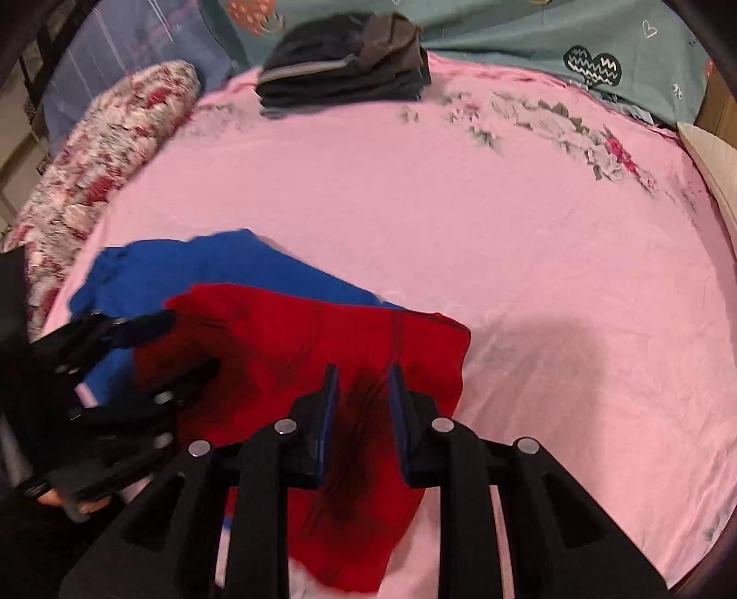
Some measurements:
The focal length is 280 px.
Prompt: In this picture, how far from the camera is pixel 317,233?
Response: 0.240 metres

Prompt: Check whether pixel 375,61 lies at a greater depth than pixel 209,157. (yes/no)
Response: no

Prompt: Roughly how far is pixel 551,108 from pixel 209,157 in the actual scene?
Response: 0.562 metres

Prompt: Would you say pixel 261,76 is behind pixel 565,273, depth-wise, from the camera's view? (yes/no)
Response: yes

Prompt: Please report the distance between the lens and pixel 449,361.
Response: 0.134 metres

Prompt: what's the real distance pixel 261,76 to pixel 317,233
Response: 0.297 metres

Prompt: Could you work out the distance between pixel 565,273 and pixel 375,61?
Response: 0.326 metres

